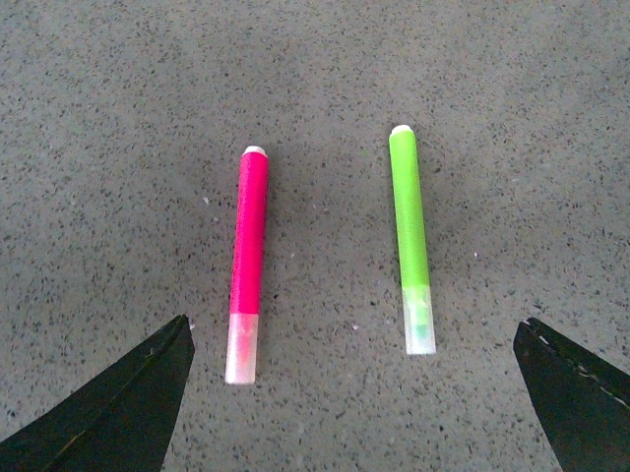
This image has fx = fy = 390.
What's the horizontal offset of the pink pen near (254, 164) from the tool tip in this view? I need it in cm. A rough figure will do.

It comes to 4 cm to the left.

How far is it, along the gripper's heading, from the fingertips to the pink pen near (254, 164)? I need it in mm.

Still 138 mm.

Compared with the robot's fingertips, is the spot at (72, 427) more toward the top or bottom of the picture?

The spot at (72, 427) is closer to the bottom edge than the robot's fingertips.

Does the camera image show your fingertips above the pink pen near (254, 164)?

No.

